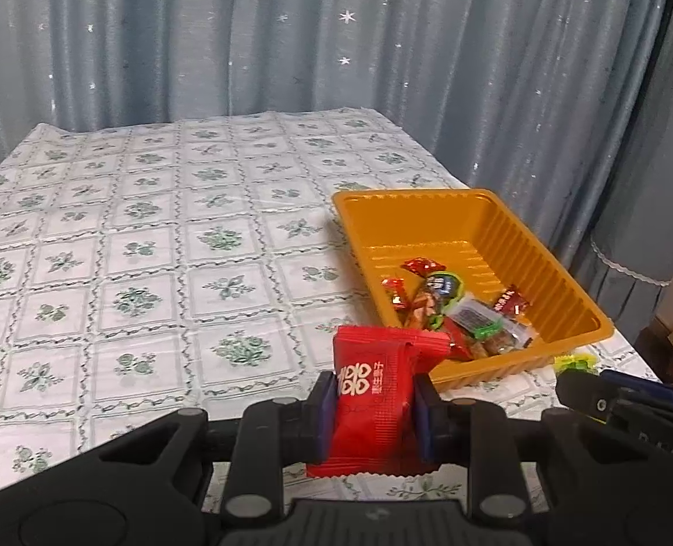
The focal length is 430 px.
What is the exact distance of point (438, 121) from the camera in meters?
1.101

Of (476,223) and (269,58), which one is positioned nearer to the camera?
(476,223)

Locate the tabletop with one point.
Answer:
(126, 258)

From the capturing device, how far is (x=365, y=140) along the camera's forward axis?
0.780 metres

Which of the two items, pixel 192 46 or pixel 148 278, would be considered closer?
pixel 148 278

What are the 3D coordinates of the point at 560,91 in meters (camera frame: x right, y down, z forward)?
(0.687, -0.574, 1.142)

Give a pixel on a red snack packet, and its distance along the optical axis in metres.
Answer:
(373, 403), 0.129 metres

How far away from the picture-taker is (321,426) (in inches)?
4.13

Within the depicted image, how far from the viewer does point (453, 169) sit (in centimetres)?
114.7

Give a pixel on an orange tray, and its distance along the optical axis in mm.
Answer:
[510, 235], 483 mm

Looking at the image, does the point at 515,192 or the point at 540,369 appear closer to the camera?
the point at 540,369

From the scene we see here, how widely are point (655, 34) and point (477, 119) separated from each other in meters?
0.705

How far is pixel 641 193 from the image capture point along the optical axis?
1.068 meters

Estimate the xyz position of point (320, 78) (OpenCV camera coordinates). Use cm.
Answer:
(-4.3, -43.1, 89.7)

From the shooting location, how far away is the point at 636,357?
0.397m

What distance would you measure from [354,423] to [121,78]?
0.931m

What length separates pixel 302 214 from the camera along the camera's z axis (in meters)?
0.564

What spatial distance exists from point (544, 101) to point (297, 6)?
0.822m

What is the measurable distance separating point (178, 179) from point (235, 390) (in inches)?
15.26

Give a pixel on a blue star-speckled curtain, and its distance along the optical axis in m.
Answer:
[271, 14], 0.802 m

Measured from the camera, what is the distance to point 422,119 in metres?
1.089
